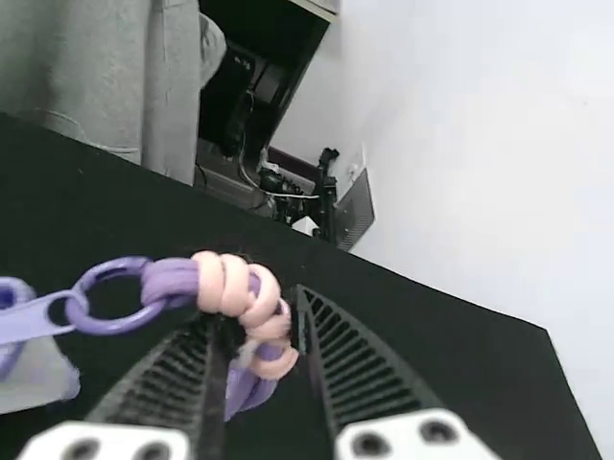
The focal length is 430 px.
Input: How far into the scene is pixel column 332, row 85, counting from the camera, in inches?
Output: Around 54.3 inches
Input: How far into the scene is pixel column 67, row 166, counting from the camera, in inches?
Output: Around 15.4 inches
Input: How far into the scene is pixel column 65, row 162, counting from the camera, in inches?
Output: Around 15.5 inches
Input: How far into the scene is pixel column 129, row 420, counting from the camera, in inches?
Output: Around 3.2 inches
Input: How far into the scene is pixel column 46, row 144, counting from the camera, in inches?
Output: Around 15.7 inches
Input: How far into the scene is pixel column 87, row 96, counting from the camera, in inches?
Output: Around 22.0 inches
Input: Camera-to-pixel column 249, row 417 range, in inches?
Output: Around 12.0 inches
